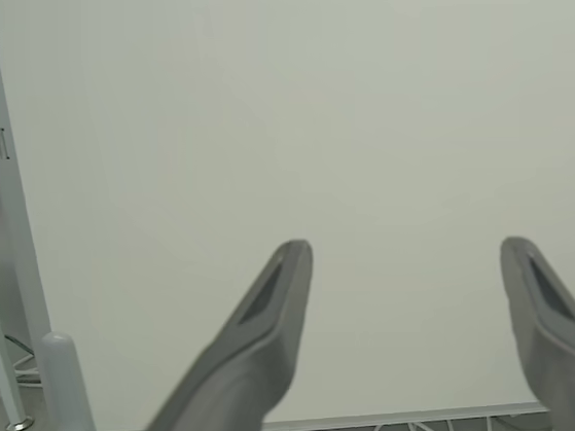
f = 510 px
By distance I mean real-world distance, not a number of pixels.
Distance (point <159, 49>, point <321, 324>) - 396 mm.
dist point <418, 299> to point <235, 159> - 307 mm.
farthest of point <159, 49> and point <321, 324> - Point <321, 324>.
spatial distance point <267, 100> to point <275, 90> - 15 mm.
point <275, 90> camera distance - 613 mm.
measured depth of point <109, 245> - 699 mm.
sensor-to-point <267, 100> distance - 618 mm.
